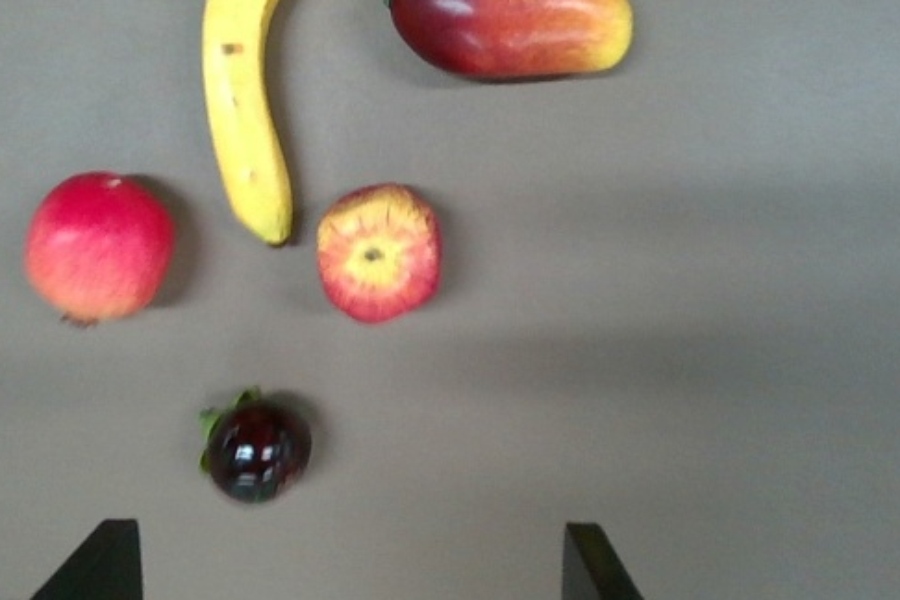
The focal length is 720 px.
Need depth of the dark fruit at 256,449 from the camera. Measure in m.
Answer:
The dark fruit at 256,449 lies at roughly 0.400 metres from the camera.
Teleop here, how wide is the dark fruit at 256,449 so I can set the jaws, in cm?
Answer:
The breadth of the dark fruit at 256,449 is about 5.8 centimetres.
